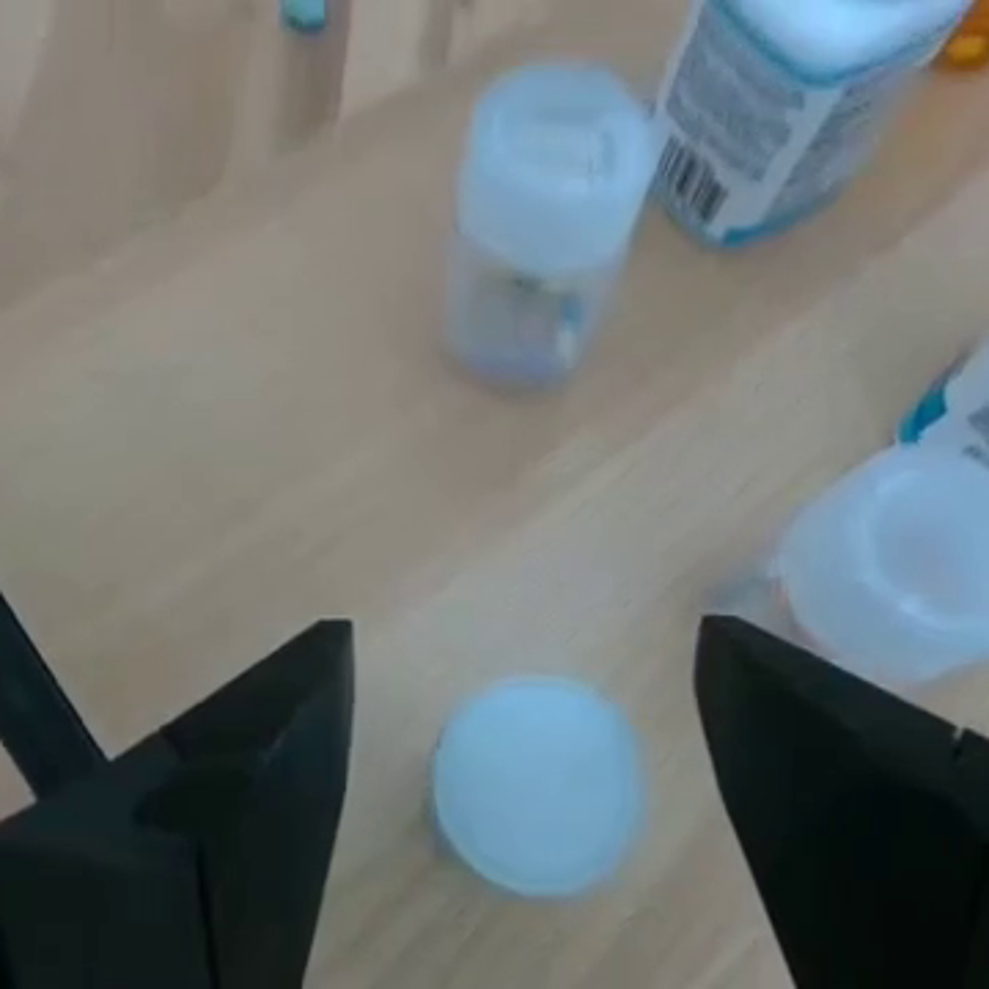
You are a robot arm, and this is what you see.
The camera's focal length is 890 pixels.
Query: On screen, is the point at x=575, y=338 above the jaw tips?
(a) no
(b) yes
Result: (b) yes
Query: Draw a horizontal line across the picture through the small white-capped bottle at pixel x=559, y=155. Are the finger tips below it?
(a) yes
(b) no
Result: (a) yes
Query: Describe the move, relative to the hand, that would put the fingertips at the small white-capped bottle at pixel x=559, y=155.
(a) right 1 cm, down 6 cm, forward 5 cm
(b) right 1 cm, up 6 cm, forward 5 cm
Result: (b) right 1 cm, up 6 cm, forward 5 cm
